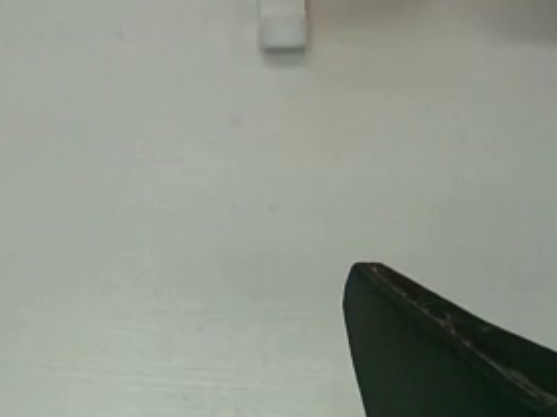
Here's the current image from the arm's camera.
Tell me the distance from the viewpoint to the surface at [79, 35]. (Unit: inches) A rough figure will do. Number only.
20
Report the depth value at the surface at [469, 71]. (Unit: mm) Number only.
510
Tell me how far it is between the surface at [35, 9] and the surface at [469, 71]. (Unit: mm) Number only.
289
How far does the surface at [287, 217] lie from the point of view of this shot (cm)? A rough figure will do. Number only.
47
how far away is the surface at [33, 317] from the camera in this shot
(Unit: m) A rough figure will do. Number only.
0.45
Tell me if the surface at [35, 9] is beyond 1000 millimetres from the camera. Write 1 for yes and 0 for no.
0
